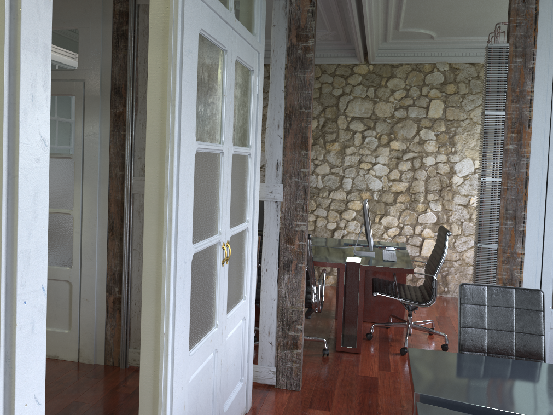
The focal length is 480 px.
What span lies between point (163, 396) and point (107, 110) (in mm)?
2285

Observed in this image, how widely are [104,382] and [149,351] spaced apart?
5.87 ft

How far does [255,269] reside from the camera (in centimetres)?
302

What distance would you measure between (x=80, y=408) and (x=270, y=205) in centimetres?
171

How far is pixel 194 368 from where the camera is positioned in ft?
6.88

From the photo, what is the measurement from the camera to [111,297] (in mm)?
3584

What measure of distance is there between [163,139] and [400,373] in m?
2.77

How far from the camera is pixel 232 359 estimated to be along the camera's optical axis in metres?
2.71

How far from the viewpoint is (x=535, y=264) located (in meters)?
2.89

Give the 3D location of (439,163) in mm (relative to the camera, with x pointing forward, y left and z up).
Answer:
(5767, -1948, 521)

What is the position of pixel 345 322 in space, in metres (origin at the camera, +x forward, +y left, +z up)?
(4.33, -0.61, -1.01)

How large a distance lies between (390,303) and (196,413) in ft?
9.71

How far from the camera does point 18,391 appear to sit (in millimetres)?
1039

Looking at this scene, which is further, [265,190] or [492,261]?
[265,190]

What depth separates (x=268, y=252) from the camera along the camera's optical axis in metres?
3.32

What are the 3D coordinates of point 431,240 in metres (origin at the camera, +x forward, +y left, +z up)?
(5.85, -1.87, -0.39)

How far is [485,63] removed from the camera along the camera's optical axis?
286 cm

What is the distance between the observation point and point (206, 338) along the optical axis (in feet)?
7.40

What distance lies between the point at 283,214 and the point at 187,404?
147 centimetres

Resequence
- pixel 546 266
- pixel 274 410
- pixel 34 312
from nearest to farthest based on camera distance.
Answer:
pixel 34 312
pixel 546 266
pixel 274 410

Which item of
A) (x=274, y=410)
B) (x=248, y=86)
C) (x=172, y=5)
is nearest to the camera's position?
(x=172, y=5)

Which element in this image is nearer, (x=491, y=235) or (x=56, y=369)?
(x=491, y=235)

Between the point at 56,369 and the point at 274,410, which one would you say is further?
the point at 56,369
